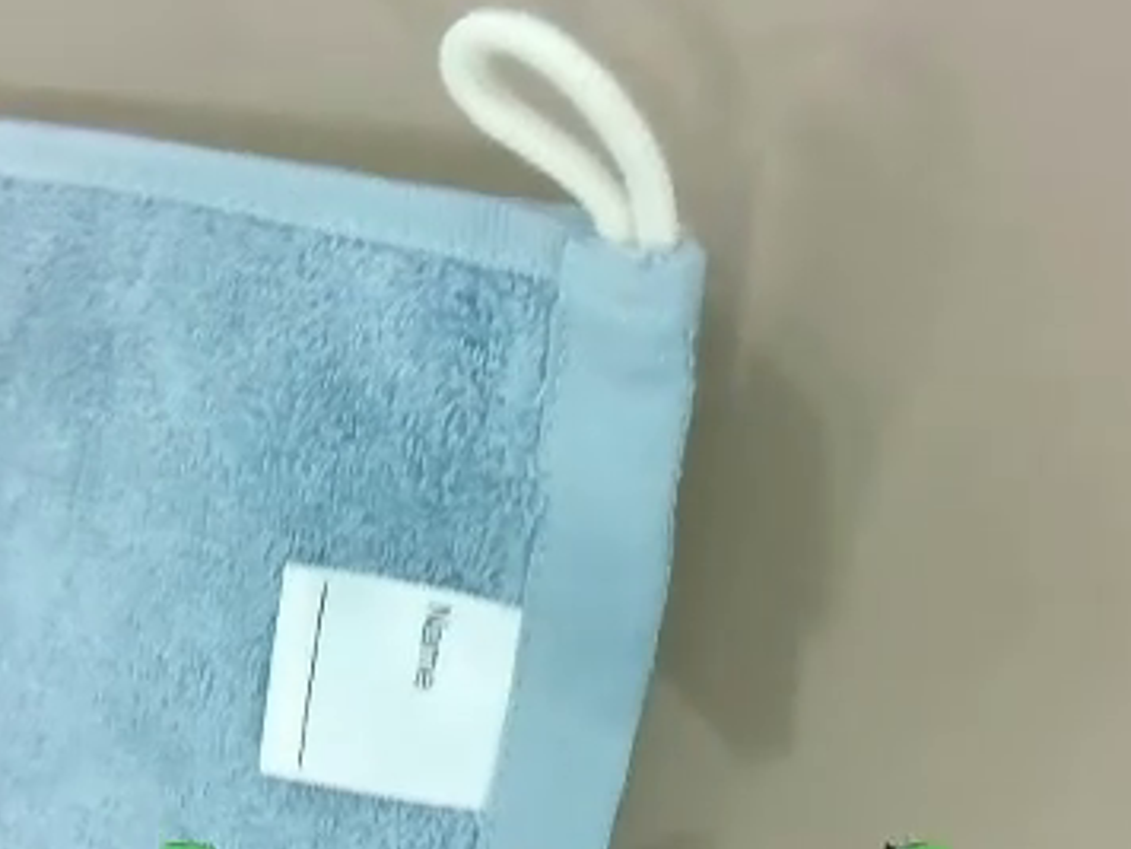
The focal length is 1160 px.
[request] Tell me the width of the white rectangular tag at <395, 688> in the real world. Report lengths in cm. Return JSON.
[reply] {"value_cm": 3.5}
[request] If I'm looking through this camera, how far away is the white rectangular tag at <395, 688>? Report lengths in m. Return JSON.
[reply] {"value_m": 0.166}
